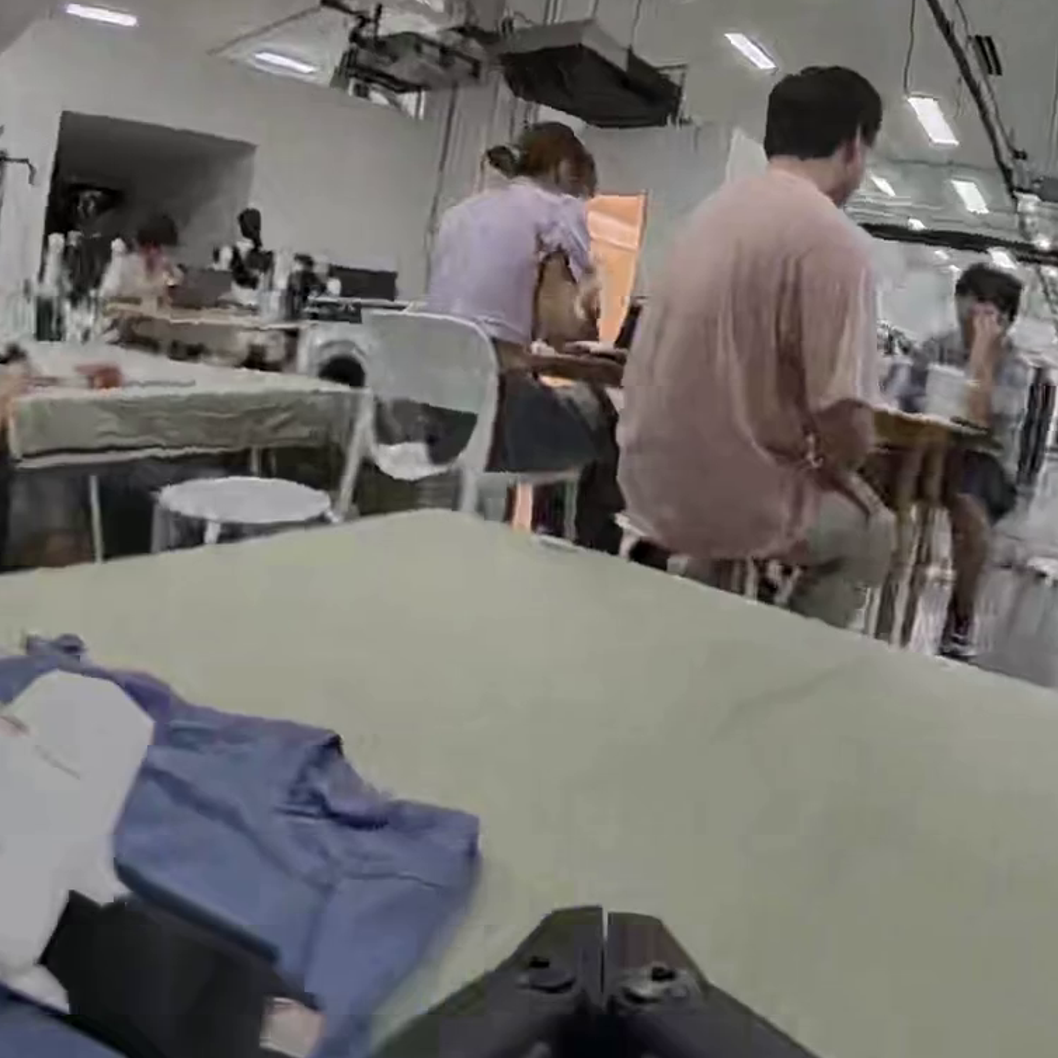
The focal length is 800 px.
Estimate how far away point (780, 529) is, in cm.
135.3
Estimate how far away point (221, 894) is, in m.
0.355
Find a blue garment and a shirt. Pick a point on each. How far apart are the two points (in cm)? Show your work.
Blue garment: at (249, 815), depth ≈ 41.4 cm
Shirt: at (764, 315), depth ≈ 127.0 cm
Difference across the image ≈ 72.1 cm
Depth difference = 127.0 - 41.4 = 85.6 cm
Total distance = √(difference across the image² + depth difference²) = √(72.1² + 85.6²) = 111.9 cm
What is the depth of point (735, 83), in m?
6.869
